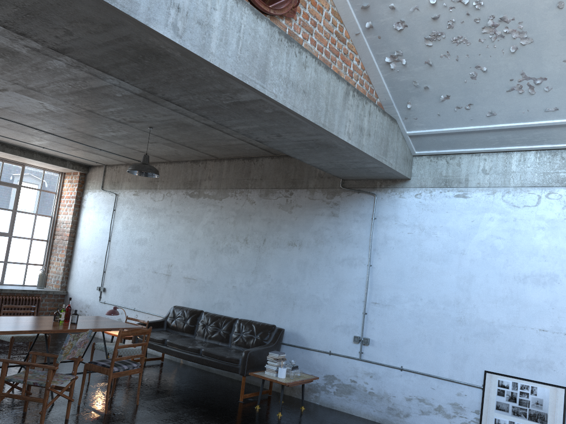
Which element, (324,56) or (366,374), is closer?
(324,56)

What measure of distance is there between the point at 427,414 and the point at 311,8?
17.0 ft

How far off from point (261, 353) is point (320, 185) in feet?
9.14

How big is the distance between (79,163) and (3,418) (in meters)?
7.63

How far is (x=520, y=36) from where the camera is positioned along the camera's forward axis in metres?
4.96

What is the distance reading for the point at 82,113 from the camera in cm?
738

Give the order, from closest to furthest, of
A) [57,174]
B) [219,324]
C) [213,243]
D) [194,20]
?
[194,20], [219,324], [213,243], [57,174]

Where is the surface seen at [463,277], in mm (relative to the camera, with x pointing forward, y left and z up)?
(6405, -2358, -856)

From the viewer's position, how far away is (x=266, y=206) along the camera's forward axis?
854cm

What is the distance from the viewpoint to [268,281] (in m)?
8.24

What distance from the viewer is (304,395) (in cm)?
748

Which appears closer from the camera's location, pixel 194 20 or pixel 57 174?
pixel 194 20

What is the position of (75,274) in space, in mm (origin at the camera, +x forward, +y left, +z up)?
(11582, 4904, -1482)

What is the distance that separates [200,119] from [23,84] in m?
2.30

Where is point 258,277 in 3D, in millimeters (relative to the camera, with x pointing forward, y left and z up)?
(8376, 420, -1119)

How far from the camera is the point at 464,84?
18.8 ft

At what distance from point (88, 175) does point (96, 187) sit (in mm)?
503

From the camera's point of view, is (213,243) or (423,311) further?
(213,243)

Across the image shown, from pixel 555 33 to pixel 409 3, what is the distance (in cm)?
145

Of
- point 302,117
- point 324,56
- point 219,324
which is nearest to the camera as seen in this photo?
point 302,117

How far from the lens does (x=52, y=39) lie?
369 cm

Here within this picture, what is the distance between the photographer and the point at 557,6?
4.58 metres

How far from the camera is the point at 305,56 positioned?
482 centimetres
